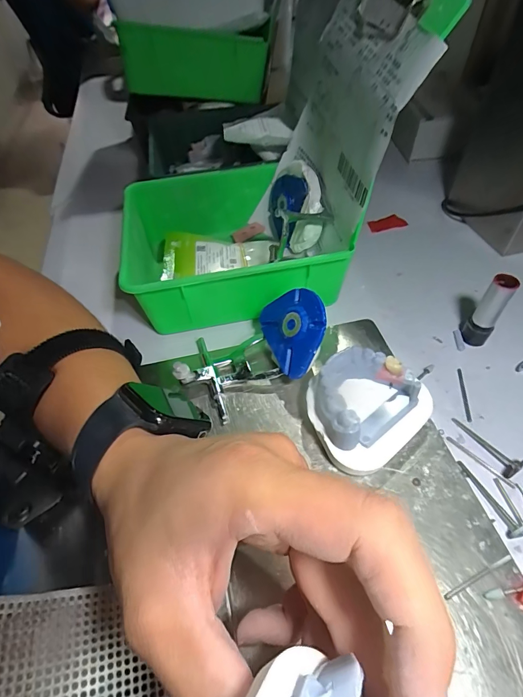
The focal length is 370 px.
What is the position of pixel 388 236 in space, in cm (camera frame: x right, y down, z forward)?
(13.0, -11.5, 38.2)

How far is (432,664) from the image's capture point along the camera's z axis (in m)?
0.084

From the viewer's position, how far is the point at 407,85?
19.7 centimetres

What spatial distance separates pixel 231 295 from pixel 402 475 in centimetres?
17.2

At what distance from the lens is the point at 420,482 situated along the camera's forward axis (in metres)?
0.227

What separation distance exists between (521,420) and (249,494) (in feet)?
0.736

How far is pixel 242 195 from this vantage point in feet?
1.198

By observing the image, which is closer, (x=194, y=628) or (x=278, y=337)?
(x=194, y=628)

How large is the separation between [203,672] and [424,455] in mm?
178

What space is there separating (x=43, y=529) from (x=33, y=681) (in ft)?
0.309

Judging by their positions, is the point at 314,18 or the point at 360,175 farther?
the point at 314,18

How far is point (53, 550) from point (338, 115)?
1.132ft

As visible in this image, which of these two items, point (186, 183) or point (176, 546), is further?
point (186, 183)

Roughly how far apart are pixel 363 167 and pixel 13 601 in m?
0.297

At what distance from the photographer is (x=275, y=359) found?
290mm

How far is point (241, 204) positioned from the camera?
14.69 inches

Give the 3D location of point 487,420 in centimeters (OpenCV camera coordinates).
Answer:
(15.1, 4.8, 25.0)

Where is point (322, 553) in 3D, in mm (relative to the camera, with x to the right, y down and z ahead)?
(16, 55, 100)

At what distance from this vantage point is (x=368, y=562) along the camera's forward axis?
93 mm

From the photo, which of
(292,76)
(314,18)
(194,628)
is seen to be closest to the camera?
(194,628)

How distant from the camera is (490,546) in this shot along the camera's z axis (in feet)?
0.666

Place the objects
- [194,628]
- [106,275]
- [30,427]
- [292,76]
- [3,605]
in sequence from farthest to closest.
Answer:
[106,275] → [292,76] → [30,427] → [3,605] → [194,628]

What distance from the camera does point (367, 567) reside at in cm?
9.3
